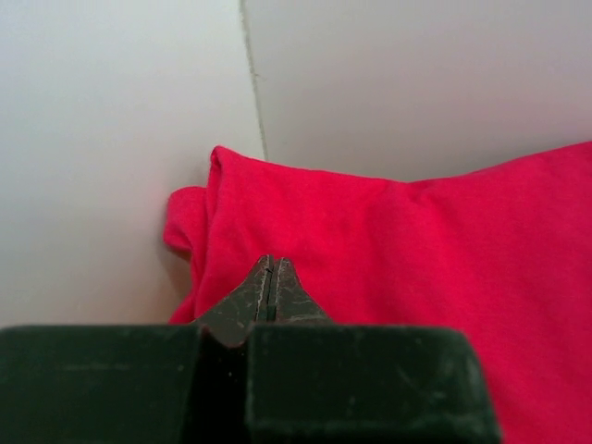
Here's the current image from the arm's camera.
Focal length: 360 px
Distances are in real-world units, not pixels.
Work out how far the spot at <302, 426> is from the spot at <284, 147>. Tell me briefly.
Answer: Around 23.8 cm.
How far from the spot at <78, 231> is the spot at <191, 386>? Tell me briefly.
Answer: About 12.4 cm apart.
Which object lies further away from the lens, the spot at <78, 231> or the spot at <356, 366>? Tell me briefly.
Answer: The spot at <78, 231> sits farther back.
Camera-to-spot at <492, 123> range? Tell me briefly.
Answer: The depth is 19.8 cm.
